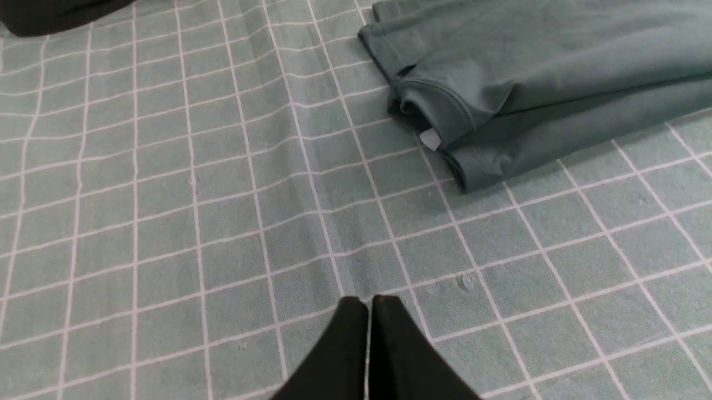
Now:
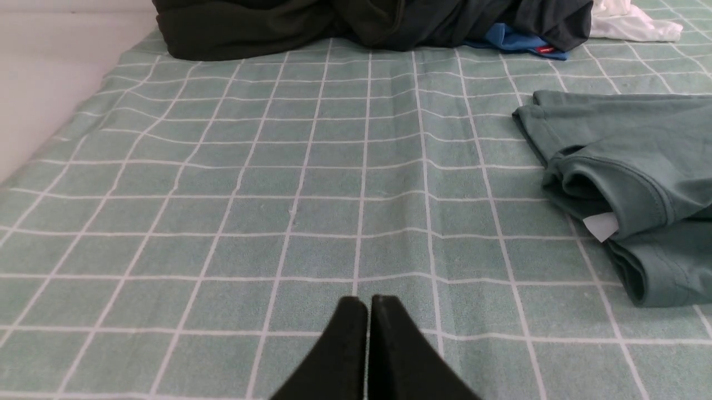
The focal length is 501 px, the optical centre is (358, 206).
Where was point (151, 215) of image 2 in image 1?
[70, 218]
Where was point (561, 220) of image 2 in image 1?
[407, 134]
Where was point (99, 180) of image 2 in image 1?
[6, 197]
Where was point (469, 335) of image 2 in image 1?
[353, 249]
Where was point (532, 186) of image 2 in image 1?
[382, 107]
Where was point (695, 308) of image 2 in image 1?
[503, 183]
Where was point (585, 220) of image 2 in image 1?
[421, 135]
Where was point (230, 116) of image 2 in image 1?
[101, 95]
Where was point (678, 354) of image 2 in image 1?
[492, 222]
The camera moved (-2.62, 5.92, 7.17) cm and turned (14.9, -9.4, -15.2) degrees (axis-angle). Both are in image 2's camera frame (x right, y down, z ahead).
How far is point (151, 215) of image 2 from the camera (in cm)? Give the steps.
Same point in image 1: (70, 218)
Lens distortion: small
Without the rotation = (70, 218) rotated by (-14.9, 9.4, 15.2) degrees = (155, 282)
Shift in y = 282 - 215 = 67 px
Pixels from centre = 282 - 206 = 76 px
Depth = (focal length * move down - pixels from centre * move ahead) / shift = (501 * 5.92 - 76 * 7.17) / 67 = (2965.92 - 544.92) / 67 = 2421 / 67 = 36.1 cm
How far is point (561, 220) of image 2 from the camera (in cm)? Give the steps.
Same point in image 1: (407, 134)
Lens distortion: small
Without the rotation = (407, 134) rotated by (-14.9, 9.4, 15.2) degrees = (492, 291)
Shift in y = 291 - 220 = 71 px
Pixels from centre = 291 - 206 = 85 px
Depth = (focal length * move down - pixels from centre * move ahead) / shift = (501 * 5.92 - 85 * 7.17) / 71 = (2965.92 - 609.45) / 71 = 2356.47 / 71 = 33.2 cm
